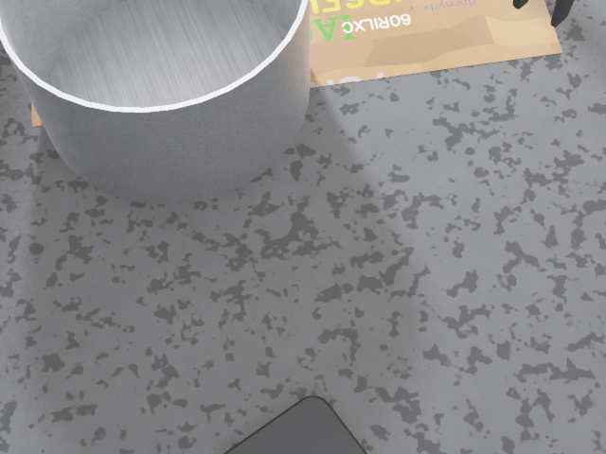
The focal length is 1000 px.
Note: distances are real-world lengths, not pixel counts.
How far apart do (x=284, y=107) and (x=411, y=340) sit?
14.6 cm

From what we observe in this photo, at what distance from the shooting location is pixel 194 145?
0.53 metres

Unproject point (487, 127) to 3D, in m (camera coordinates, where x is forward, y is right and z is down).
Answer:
(0.597, 0.110, -0.060)

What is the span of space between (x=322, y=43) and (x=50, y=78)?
6.74 inches

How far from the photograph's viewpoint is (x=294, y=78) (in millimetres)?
548

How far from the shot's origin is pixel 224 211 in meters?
0.57

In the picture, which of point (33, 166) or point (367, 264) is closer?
point (367, 264)

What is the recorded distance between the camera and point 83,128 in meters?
0.52

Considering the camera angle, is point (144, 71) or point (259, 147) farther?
point (144, 71)

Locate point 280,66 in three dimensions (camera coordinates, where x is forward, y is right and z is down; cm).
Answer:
(51.8, -1.2, -8.4)

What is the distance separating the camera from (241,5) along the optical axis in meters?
0.64

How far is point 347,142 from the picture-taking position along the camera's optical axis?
594mm

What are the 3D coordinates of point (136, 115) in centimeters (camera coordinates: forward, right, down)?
(49.5, -8.3, -5.5)

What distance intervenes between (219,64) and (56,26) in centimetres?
10.2

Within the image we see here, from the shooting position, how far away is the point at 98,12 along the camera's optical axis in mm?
641

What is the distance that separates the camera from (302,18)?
0.52m

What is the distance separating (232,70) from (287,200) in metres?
0.10

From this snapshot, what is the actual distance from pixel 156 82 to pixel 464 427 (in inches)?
10.98

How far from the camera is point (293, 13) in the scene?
603 mm

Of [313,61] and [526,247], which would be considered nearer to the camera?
[526,247]

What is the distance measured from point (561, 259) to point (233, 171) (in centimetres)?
19.0
